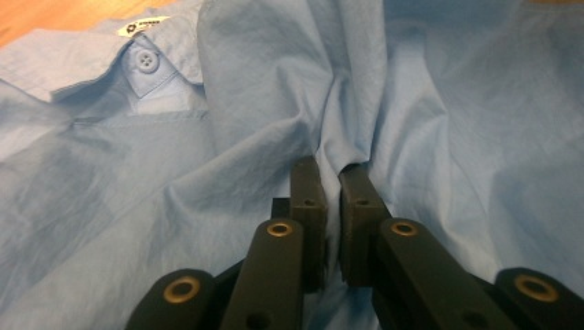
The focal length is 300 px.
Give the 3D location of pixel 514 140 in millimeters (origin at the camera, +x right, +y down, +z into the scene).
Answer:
(81, -9, 107)

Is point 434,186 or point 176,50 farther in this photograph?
point 176,50

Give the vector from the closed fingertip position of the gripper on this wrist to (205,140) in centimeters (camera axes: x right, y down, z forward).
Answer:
(-4.9, -1.7, 2.3)

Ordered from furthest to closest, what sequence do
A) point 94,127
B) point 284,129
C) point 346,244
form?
point 94,127, point 284,129, point 346,244

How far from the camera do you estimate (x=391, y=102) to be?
0.372ft

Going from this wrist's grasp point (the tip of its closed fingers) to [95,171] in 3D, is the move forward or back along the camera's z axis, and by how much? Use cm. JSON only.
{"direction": "forward", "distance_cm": 1.8}

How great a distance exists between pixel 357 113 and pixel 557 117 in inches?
2.85

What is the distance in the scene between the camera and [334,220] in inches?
3.40

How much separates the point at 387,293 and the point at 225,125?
0.081 metres

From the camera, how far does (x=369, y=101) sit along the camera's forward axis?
0.323 ft

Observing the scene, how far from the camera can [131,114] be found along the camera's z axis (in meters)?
0.154

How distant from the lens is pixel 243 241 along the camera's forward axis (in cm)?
10.2

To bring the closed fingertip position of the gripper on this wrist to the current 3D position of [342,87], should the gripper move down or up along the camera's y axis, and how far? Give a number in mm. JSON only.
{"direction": "up", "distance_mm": 34}

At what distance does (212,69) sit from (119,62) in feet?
0.240

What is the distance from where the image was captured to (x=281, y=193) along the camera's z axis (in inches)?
4.28

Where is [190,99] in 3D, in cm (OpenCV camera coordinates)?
(-5.1, -3.3, 15.1)

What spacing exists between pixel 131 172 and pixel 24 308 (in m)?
0.057

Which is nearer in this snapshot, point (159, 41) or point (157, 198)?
point (157, 198)

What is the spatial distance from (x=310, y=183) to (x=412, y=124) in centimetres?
4.9

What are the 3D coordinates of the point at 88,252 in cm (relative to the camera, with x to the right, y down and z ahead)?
(-6.9, 3.0, 10.2)

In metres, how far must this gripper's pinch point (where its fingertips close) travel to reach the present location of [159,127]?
0.086

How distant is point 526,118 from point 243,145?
10.5cm

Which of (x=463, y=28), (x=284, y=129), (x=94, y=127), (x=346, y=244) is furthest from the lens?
(x=94, y=127)

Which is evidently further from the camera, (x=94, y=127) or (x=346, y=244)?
(x=94, y=127)

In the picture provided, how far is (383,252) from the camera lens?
6.7 cm

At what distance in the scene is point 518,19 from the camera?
0.125 metres

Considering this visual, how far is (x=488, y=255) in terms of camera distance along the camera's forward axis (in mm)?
88
